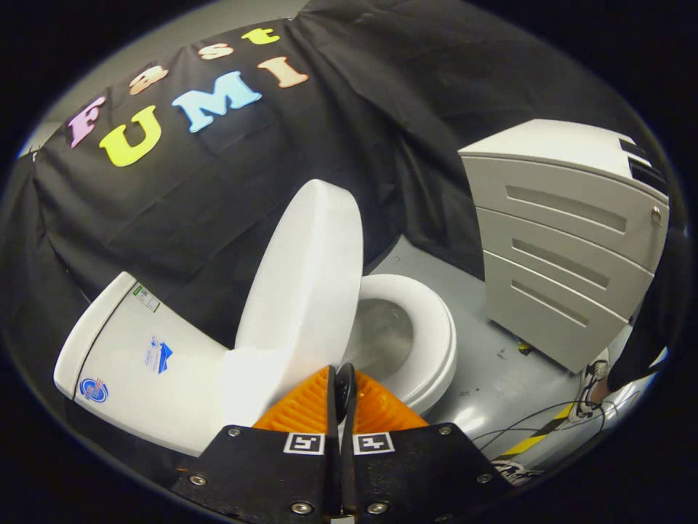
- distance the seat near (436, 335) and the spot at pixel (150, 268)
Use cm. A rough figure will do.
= 114
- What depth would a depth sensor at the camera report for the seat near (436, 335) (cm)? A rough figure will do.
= 31
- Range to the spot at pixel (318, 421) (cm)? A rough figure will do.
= 8
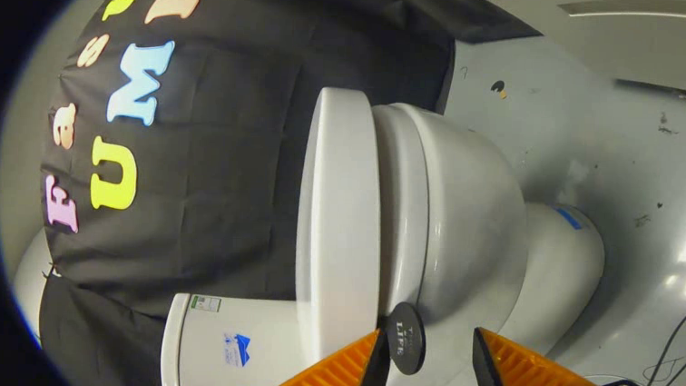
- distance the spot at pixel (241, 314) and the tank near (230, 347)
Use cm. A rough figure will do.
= 10
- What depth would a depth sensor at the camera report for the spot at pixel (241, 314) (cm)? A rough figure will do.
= 53
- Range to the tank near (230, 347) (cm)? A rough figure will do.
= 43
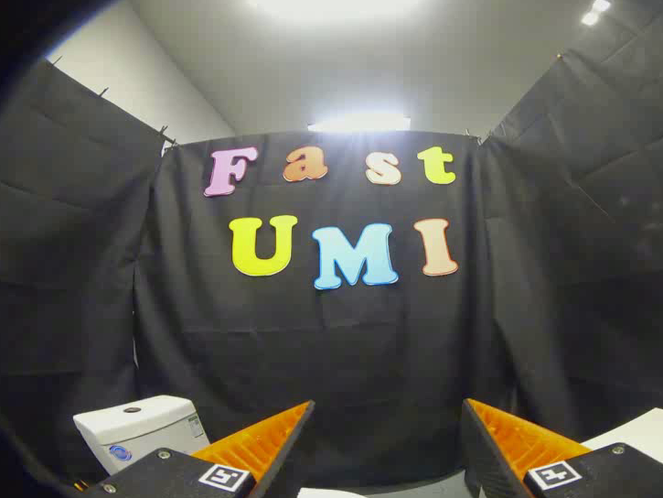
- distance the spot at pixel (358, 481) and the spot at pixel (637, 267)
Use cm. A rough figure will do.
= 148
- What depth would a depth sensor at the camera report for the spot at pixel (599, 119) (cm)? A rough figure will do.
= 51
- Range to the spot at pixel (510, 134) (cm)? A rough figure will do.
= 104
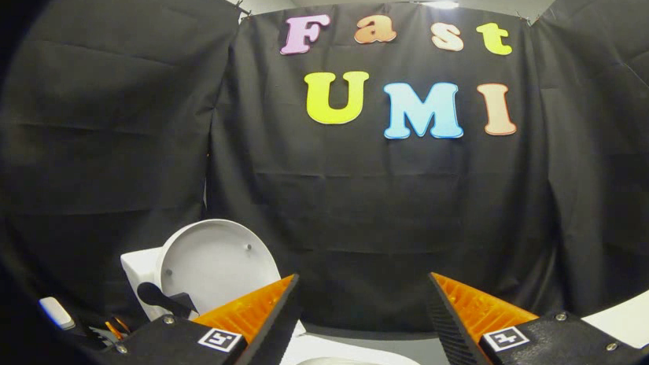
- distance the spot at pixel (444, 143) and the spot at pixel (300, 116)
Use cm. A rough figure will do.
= 69
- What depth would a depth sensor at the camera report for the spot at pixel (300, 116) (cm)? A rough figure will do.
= 119
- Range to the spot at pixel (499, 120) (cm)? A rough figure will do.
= 94
